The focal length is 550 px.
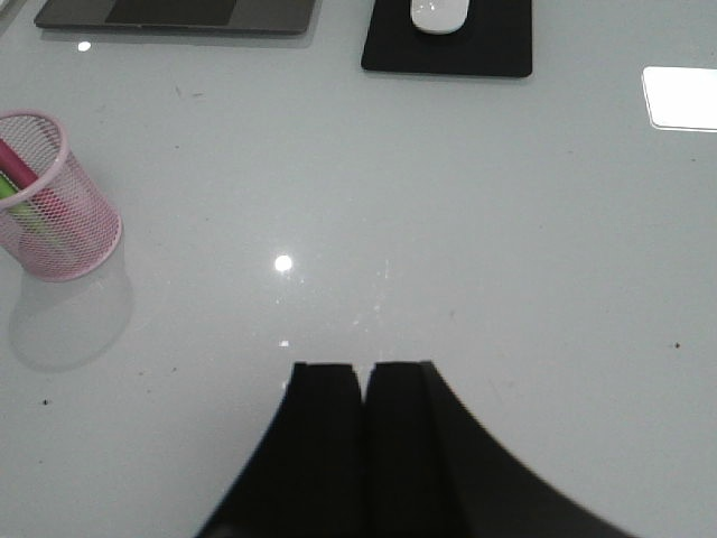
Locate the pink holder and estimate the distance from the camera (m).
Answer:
(53, 204), 0.384 m

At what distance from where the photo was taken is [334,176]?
475 millimetres

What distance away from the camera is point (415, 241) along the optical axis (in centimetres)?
43.4

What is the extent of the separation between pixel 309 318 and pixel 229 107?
0.794 feet

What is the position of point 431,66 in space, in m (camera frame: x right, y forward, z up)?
(0.075, 0.539, 0.184)

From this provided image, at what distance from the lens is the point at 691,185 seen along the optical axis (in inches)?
17.53

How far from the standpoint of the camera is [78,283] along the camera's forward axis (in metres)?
0.434

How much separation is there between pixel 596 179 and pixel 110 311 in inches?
15.66

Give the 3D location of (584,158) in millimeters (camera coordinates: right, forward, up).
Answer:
(193, 467, 82)

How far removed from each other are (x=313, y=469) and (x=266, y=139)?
451 mm

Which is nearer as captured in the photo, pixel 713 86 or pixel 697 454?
pixel 697 454

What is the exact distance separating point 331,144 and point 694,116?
1.042 ft

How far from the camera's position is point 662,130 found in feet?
1.570

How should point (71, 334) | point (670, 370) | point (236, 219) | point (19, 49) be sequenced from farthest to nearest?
point (19, 49), point (236, 219), point (71, 334), point (670, 370)

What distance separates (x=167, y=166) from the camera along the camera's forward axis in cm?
49.4

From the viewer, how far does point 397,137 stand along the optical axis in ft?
1.622

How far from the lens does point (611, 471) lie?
0.337 m

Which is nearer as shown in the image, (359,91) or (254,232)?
(254,232)
